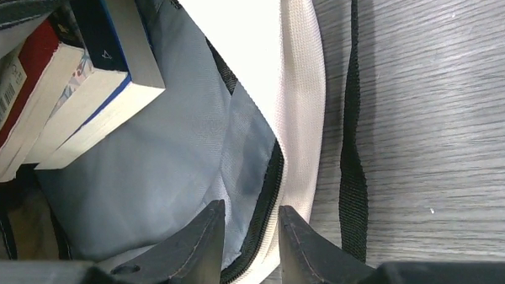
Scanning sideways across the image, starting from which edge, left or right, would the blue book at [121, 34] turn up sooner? left
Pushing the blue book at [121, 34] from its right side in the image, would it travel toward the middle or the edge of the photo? the edge
